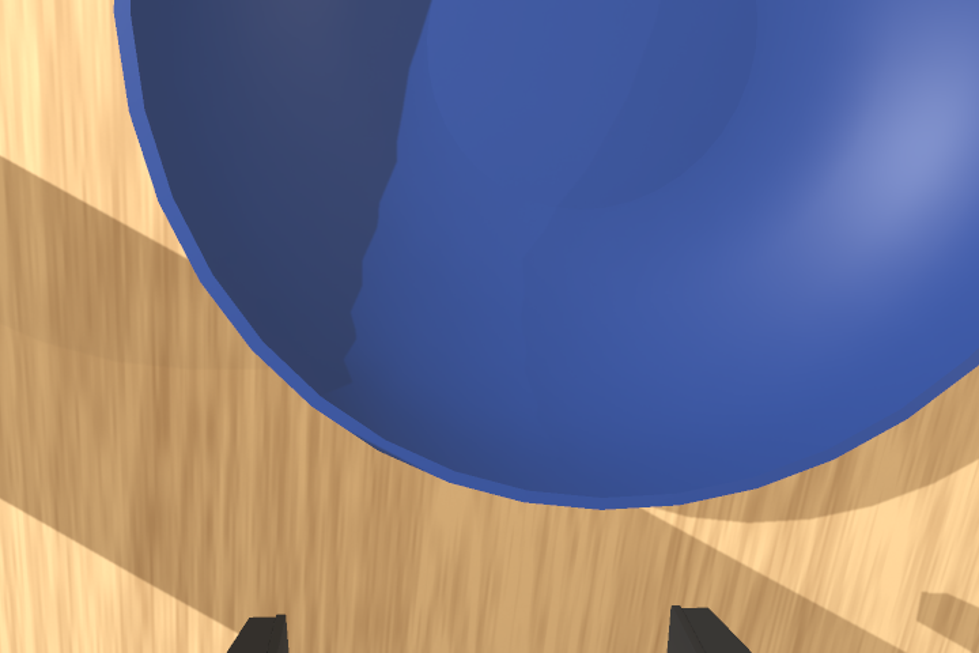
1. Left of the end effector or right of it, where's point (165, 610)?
Left.
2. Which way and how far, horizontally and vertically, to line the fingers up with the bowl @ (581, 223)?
3.4 centimetres to the right and 5.3 centimetres up.
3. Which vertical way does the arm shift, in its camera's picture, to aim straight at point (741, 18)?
Up.
